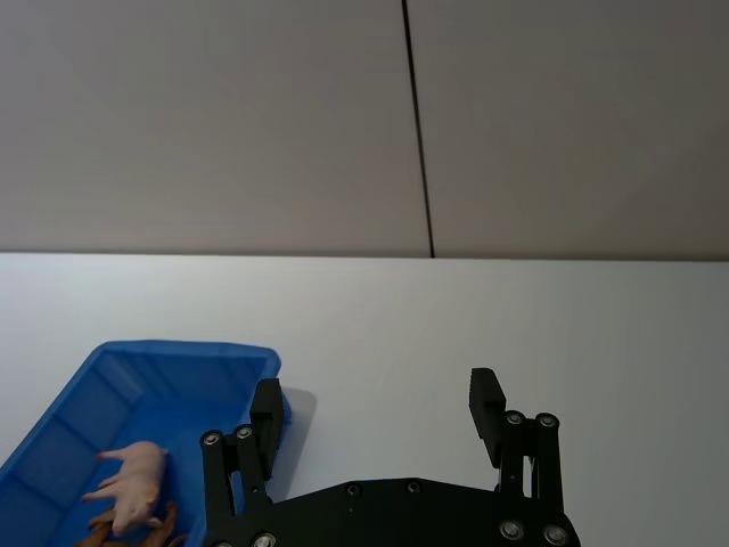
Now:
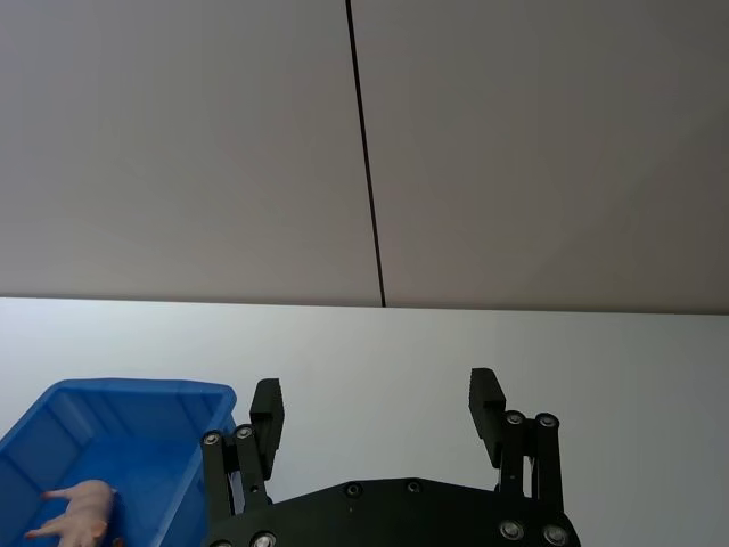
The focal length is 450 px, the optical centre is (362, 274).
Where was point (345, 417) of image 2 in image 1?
[396, 378]
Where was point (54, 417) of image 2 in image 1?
[101, 378]
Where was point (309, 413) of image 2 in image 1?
[357, 373]
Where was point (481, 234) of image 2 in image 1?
[545, 175]
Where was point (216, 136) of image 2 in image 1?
[246, 73]
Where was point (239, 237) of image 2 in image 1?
[276, 186]
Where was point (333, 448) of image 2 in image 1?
[384, 411]
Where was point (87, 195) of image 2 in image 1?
[116, 146]
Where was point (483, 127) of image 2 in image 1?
[555, 46]
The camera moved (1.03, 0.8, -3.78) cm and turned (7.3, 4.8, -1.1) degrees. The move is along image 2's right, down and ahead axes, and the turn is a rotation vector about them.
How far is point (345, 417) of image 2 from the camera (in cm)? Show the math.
Match in image 1: (396, 378)
Lens distortion: small
With the camera's turn undone = (396, 378) rotated by (-7.3, -4.8, 1.1) degrees = (356, 441)
Disparity in y = 441 - 417 = 24 px
Pixels from centre = 441 - 274 = 167 px
Depth = (focal length * move down - pixels from centre * move ahead) / disparity = (450 * 0.8 - 167 * (-3.78)) / 24 = (360 - (-631.26)) / 24 = 991.26 / 24 = 41.3 cm
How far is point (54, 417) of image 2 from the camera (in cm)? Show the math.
Match in image 1: (101, 378)
Lens distortion: small
With the camera's turn undone = (101, 378) rotated by (-7.3, -4.8, 1.1) degrees = (33, 442)
Disparity in y = 442 - 417 = 25 px
Pixels from centre = 442 - 274 = 168 px
Depth = (focal length * move down - pixels from centre * move ahead) / disparity = (450 * 0.8 - 168 * (-3.78)) / 25 = (360 - (-635.04)) / 25 = 995.04 / 25 = 39.8 cm
